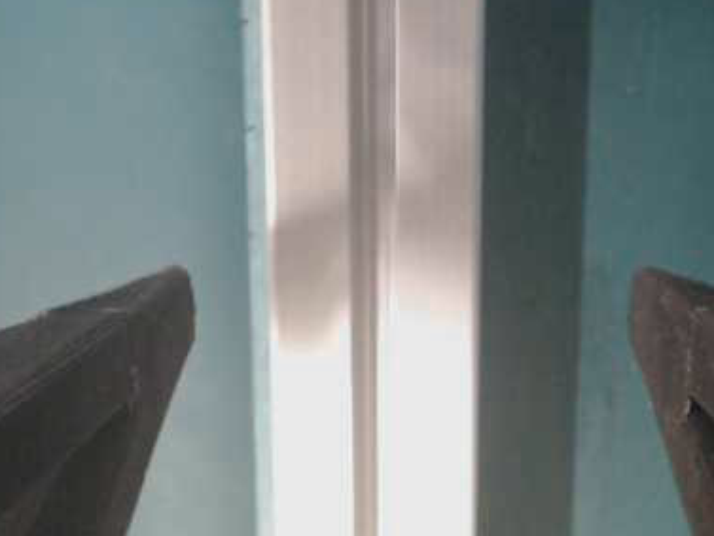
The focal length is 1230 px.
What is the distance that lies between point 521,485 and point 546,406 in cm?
1.7

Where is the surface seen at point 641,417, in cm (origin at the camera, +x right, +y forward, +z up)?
(5.3, 22.9, -2.8)

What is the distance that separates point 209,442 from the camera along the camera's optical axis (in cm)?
23.2

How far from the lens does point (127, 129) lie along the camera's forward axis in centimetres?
21.3

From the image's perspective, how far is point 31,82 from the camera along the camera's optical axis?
211 millimetres

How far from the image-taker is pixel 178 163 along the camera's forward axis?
21.4 centimetres

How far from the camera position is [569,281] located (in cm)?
22.1

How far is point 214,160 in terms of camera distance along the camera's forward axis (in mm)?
214

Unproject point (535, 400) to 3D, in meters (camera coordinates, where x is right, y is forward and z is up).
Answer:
(0.033, 0.228, -0.025)

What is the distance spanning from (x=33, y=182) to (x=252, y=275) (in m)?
0.041

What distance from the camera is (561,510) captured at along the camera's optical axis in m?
0.235

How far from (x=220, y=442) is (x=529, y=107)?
84 mm

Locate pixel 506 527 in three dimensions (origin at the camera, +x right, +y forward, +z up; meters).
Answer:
(0.029, 0.236, -0.050)

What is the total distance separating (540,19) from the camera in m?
0.206

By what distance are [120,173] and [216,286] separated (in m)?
0.026

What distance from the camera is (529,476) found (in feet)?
0.764

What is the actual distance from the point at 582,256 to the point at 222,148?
6.6 centimetres

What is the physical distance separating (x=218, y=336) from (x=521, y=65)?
73 millimetres
